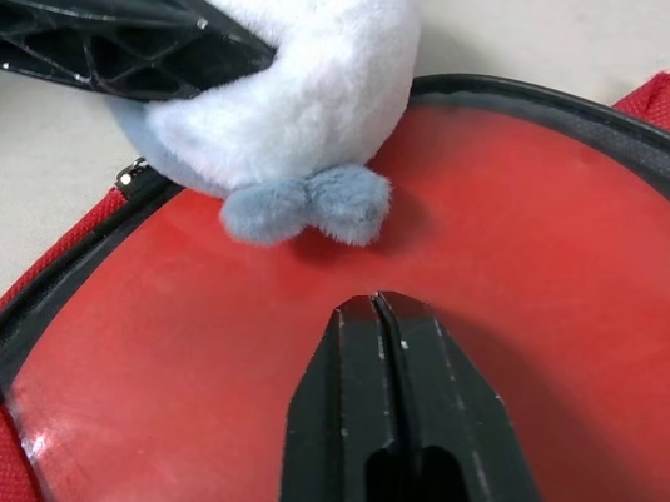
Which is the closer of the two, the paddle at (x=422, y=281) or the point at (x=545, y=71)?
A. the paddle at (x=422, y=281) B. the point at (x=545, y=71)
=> A. the paddle at (x=422, y=281)
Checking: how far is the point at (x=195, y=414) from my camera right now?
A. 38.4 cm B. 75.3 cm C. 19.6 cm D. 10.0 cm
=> D. 10.0 cm
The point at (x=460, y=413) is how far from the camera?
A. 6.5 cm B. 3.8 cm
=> A. 6.5 cm
